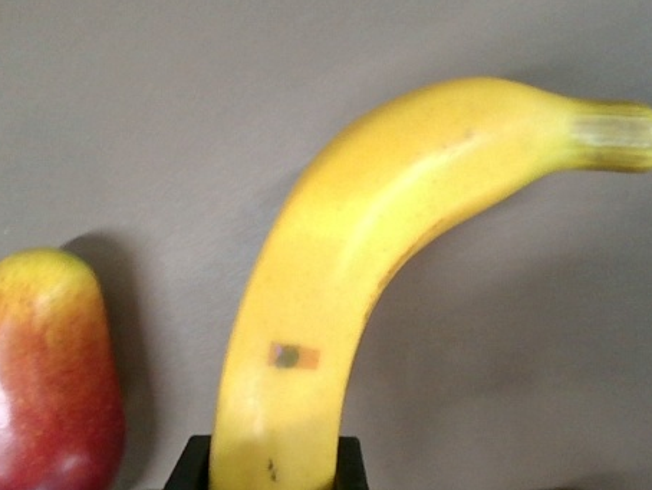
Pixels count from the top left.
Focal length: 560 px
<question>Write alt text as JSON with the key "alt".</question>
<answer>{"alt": "A yellow banana with a small sticker beside a red-and-yellow fruit on a grey surface, with black gripper fingers at the bottom edge."}</answer>
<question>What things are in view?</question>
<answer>A banana with a small sticker, a red-and-yellow fruit, black gripper fingers and a grey surface are in view.</answer>
<question>the red-and-yellow mango at (32, 385) further than 30 cm from cam
Return a boolean.</question>
<answer>False</answer>
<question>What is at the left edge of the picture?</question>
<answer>It is a red-and-yellow fruit that looks like a mango.</answer>
<question>please estimate depth for the yellow banana at (332, 326)</question>
<answer>~13.6 cm.</answer>
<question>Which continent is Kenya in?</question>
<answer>Kenya is in Africa.</answer>
